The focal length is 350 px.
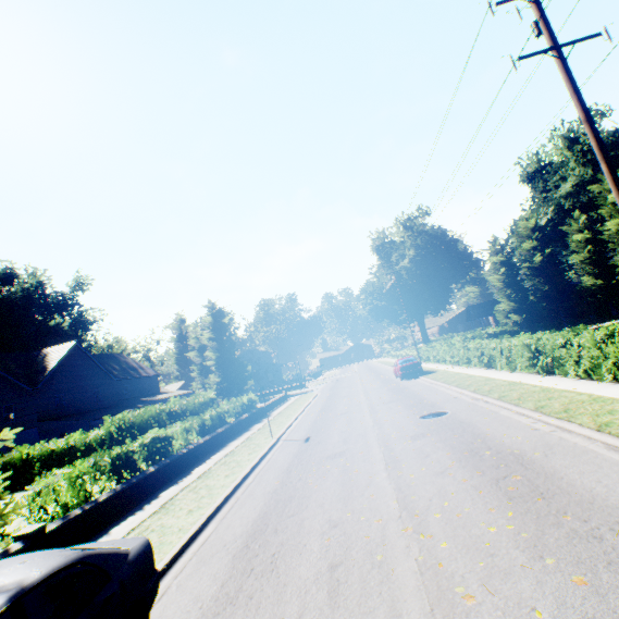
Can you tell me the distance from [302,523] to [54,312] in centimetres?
5880

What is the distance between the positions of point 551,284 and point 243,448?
130ft

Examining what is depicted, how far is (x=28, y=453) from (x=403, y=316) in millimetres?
51110

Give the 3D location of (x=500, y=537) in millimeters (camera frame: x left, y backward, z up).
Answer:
(-2671, -4920, -3178)

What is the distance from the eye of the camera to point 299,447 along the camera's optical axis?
13.6 meters

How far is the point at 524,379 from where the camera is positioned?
1524 cm

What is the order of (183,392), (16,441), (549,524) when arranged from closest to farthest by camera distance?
(549,524)
(16,441)
(183,392)

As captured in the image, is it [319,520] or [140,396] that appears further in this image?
[140,396]

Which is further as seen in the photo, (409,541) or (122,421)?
(122,421)

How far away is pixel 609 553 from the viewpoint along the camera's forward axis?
13.5ft

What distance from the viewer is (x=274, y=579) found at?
5.34 m

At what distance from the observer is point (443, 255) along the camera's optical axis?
5625 cm

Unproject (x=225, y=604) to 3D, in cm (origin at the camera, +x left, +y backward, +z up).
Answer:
(118, -506, -418)

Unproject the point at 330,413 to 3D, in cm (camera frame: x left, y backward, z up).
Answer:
(-120, -2010, -597)

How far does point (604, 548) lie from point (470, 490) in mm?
2443

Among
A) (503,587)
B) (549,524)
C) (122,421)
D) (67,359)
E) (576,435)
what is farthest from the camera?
(67,359)

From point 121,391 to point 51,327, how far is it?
40.6 feet

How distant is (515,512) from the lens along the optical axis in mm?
5440

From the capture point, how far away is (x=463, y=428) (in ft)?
34.8

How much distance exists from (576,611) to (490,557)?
3.80 feet

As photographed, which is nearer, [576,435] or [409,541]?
[409,541]

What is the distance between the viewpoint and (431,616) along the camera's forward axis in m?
3.88

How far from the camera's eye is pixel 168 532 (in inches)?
316
